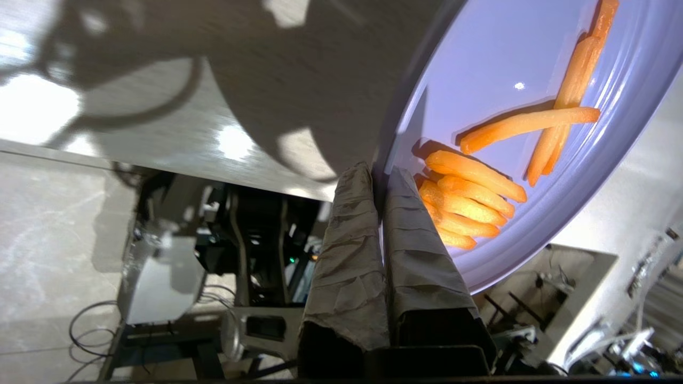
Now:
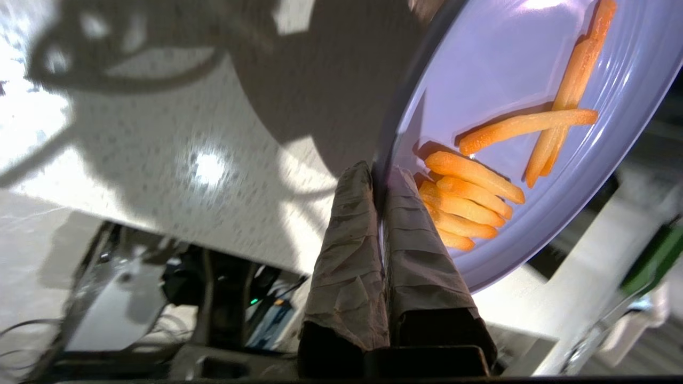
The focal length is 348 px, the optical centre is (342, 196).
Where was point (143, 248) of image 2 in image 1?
[169, 222]
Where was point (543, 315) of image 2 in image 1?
[596, 227]
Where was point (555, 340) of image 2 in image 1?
[614, 256]
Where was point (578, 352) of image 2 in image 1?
[646, 267]
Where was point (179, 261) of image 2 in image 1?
[209, 231]
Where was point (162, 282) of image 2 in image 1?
[197, 253]
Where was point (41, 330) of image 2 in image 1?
[109, 311]
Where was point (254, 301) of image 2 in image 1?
[291, 260]
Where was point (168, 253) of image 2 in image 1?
[195, 223]
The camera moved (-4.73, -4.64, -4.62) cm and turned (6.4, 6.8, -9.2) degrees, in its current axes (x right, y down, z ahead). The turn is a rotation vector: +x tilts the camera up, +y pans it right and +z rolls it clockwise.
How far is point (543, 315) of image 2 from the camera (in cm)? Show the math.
In image 1: (596, 227)
Lens distortion: small
With the camera's turn undone = (596, 227) rotated by (-6.4, -6.8, 9.2) degrees = (532, 298)
Disparity in y = 298 − 315 = -17 px
Pixels from centre = 298 − 196 = 102 px
Depth = (focal length × move down − pixels from centre × move ahead) ÷ disparity = (348 × (-4.64) − 102 × (-4.62)) ÷ (-17) = (-1614.72 − (-471.24)) ÷ (-17) = -1143.48 ÷ (-17) = 67.3 cm
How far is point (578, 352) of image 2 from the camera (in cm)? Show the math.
In image 1: (646, 267)
Lens distortion: small
With the camera's turn undone = (646, 267) rotated by (-6.4, -6.8, 9.2) degrees = (572, 343)
Disparity in y = 343 − 352 = -9 px, too small to triangulate
Estimated depth ≈ 105.2 cm
